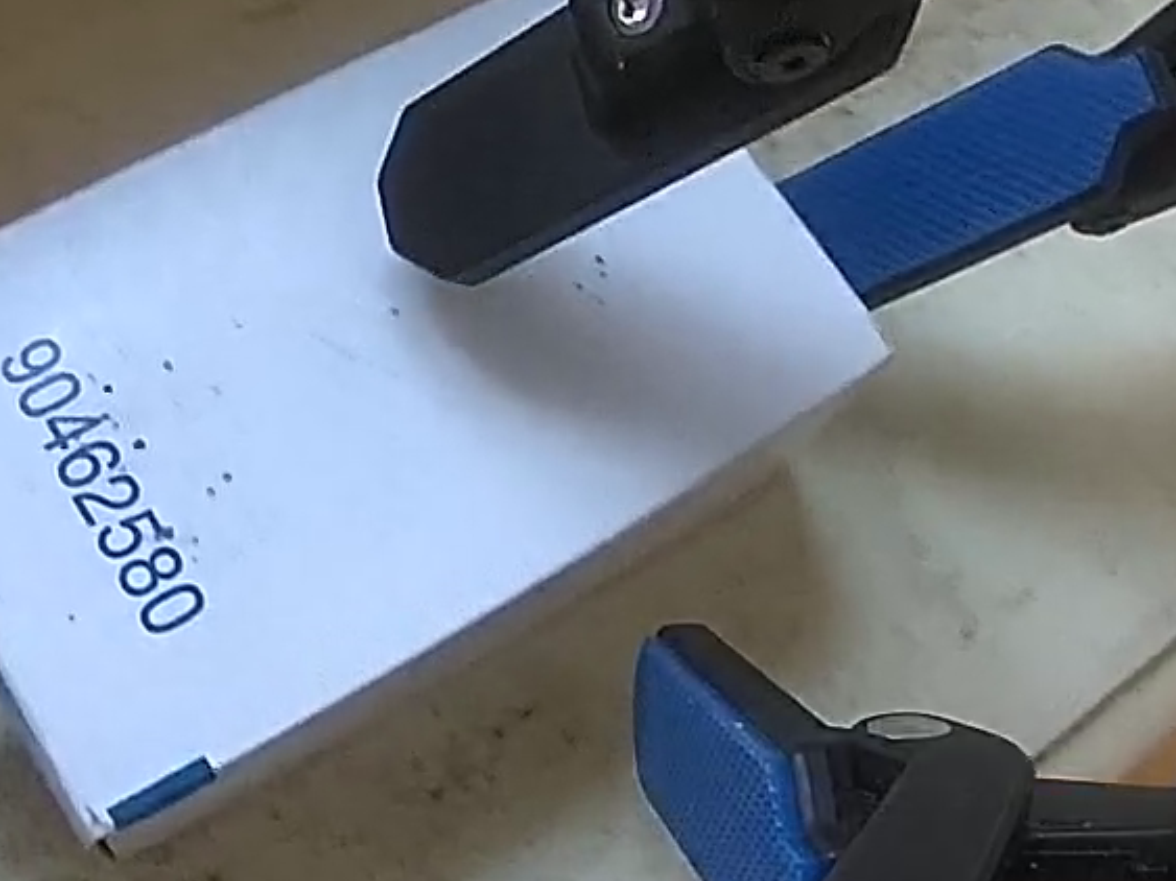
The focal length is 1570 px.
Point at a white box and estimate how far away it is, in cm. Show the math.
Location: (222, 468)
Edge pixels: (225, 123), (498, 619)
Apparent span = √((498 − 225)² + (619 − 123)²) = 566 px
Actual span ≈ 5.2 cm
Depth = focal length × actual span / apparent span = 1570 × 5.2 / 566 = 14.4 cm
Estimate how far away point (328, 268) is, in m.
0.141
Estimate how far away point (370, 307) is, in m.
0.140
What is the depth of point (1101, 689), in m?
0.170
